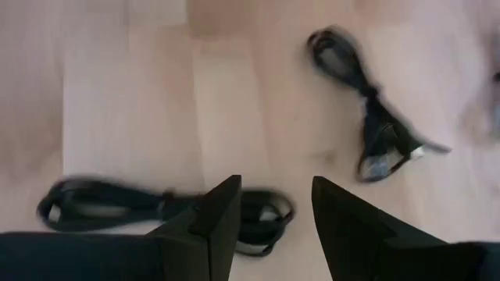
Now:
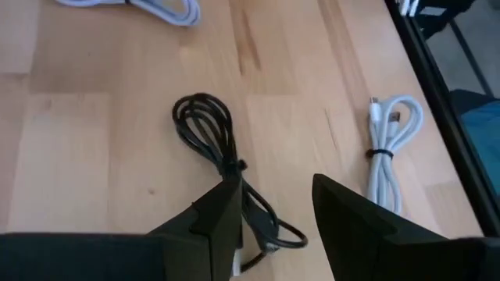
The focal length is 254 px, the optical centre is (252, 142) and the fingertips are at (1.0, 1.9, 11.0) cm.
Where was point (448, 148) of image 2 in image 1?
out of view
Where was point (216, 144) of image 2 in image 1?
[349, 72]
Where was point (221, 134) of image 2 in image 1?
[353, 64]
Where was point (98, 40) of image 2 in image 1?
out of view
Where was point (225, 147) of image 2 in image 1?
[359, 75]
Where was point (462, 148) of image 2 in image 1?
out of view
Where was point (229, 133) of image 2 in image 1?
[359, 62]
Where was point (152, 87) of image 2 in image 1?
[282, 27]
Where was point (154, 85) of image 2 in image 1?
[283, 24]
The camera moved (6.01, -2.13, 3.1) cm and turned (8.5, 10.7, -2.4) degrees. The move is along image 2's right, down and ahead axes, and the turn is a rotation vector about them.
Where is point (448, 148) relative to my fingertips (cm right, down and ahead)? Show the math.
Match in image 1: out of view, so can't triangulate
Depth by eye ≈ 23.7 cm
Right of the camera ≈ 18.6 cm
Down from the camera ≈ 0.5 cm
Offset = (right, down, depth) - fingertips = (18.6, 0.5, 23.7) - (1.0, 1.9, 11.0) = (17.6, -1.4, 12.7) cm
Would closing now pinch that exact spot? no
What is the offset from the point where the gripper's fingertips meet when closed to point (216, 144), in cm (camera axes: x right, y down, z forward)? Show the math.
Match in image 1: (349, 72)
Lens distortion: small
Without the rotation = (349, 72) rotated by (-8.5, -10.7, 2.4) degrees = (298, 117)
Disparity in x = 298 - 216 = 82 px
Pixels from centre = 298 - 252 = 46 px
Depth = (focal length · move right - pixels from centre · move ahead) / disparity = (254 · 6.01 - 46 · 3.1) / 82 = (1526.54 - 142.6) / 82 = 1383.94 / 82 = 16.9 cm
Right of the camera = (x - centre x) · depth / focal length = (216 - 252) · 16.9 / 254 = -2.4 cm
Down from the camera = (y - centre y) · depth / focal length = (144 - 142) · 16.9 / 254 = 0.1 cm
Offset = (right, down, depth) - fingertips = (-2.4, 0.1, 16.9) - (1.0, 1.9, 11.0) = (-3.4, -1.8, 5.9) cm
Would closing now pinch that exact spot? no
